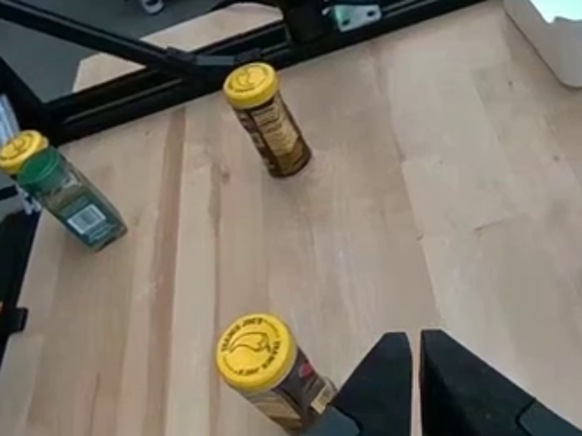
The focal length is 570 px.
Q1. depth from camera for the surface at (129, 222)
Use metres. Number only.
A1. 0.633

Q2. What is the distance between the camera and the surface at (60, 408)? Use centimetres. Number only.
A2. 51.3

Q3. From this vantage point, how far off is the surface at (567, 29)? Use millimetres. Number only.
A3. 471

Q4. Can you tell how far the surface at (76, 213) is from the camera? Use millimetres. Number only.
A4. 584

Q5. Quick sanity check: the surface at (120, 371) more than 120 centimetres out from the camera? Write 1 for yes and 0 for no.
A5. 0

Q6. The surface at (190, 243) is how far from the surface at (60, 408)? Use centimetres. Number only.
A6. 18.8

